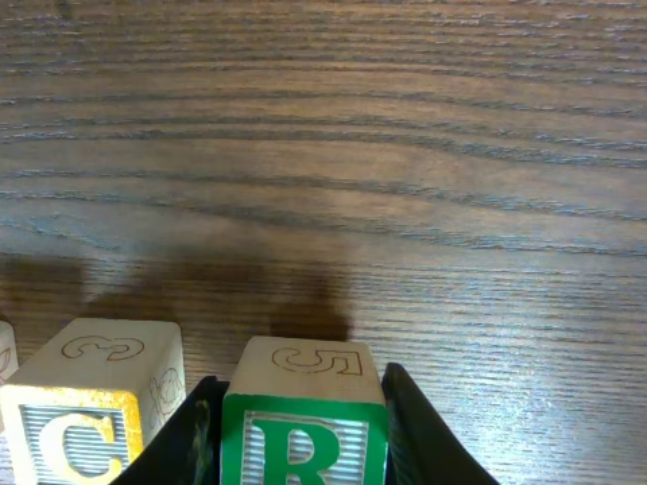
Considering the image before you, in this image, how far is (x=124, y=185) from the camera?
0.103 m

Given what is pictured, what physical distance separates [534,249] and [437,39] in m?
0.054

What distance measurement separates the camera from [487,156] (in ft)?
0.336

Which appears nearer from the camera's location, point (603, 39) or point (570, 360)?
point (603, 39)

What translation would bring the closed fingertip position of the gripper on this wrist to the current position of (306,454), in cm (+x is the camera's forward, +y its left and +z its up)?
(-1.5, -0.5, -0.5)

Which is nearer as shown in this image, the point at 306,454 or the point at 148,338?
the point at 306,454

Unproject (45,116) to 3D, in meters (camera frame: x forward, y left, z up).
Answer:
(0.098, 0.066, 0.030)

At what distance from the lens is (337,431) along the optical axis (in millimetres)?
79

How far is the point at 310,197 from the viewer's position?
10.4 cm

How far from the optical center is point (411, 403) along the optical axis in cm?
7.5

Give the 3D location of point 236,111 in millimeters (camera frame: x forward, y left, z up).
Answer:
(99, 20, 30)

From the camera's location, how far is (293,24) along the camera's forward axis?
3.70 inches

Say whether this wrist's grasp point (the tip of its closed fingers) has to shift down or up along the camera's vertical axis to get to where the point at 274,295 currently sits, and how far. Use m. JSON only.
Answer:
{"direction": "up", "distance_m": 0.020}

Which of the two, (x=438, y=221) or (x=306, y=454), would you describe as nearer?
(x=306, y=454)

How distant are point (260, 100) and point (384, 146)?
30 millimetres

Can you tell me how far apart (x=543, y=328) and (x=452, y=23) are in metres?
0.077

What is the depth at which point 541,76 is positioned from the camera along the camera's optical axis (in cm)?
9.8

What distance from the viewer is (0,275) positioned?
0.109 m

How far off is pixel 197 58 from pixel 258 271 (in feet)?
0.169

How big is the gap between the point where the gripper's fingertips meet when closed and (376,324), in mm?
31

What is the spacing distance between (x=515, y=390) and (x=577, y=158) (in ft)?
0.200

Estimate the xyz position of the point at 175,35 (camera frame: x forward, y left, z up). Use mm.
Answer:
(94, 33, 46)

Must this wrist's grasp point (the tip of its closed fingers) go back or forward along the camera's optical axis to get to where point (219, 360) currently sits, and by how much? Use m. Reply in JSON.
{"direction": "forward", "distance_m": 0.022}

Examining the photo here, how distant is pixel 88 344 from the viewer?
3.91 inches

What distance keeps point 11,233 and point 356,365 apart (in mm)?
92
